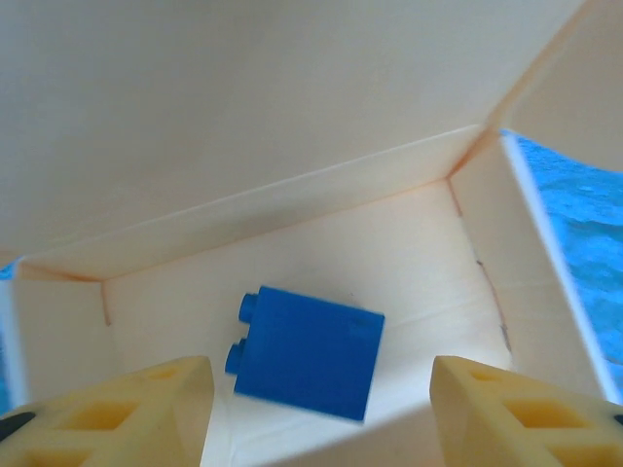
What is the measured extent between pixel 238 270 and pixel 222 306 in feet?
0.048

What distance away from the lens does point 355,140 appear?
3.87 inches

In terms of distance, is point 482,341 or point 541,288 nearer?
point 541,288

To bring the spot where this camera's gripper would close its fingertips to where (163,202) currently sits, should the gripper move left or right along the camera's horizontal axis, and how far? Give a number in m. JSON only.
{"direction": "left", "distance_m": 0.041}

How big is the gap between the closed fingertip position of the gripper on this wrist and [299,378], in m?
0.019

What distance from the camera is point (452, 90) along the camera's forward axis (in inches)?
3.49

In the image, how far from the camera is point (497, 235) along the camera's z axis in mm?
135

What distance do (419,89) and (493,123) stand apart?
0.139 feet

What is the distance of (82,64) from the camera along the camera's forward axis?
5.1cm

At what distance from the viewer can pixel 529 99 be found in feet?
0.324

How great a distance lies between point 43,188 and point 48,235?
2.6 centimetres

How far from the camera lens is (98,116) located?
0.202 feet

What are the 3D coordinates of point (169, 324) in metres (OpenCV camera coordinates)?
(-0.055, 0.034, 0.143)

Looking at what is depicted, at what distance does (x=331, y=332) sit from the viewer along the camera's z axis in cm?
11.2

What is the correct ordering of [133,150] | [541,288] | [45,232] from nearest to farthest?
[133,150], [45,232], [541,288]

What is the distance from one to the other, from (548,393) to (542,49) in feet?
0.236

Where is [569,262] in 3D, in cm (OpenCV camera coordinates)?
(10.2, 1.1, 15.3)

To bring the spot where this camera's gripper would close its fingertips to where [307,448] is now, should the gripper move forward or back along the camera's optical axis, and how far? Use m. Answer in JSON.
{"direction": "forward", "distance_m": 0.045}

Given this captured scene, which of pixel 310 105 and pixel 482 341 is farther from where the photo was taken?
pixel 482 341

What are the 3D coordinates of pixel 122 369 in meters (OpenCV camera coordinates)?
(-0.072, 0.050, 0.140)

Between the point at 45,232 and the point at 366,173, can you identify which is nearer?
the point at 45,232

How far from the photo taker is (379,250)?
0.492 feet

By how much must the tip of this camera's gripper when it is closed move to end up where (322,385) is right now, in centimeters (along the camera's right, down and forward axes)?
(0.1, 0.9, 1.7)

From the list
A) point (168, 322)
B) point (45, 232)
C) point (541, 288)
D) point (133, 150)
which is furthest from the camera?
point (168, 322)

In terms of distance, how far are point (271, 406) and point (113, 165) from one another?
4.01 inches

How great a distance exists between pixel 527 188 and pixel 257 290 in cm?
9.8

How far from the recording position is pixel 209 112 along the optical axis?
6.9 cm
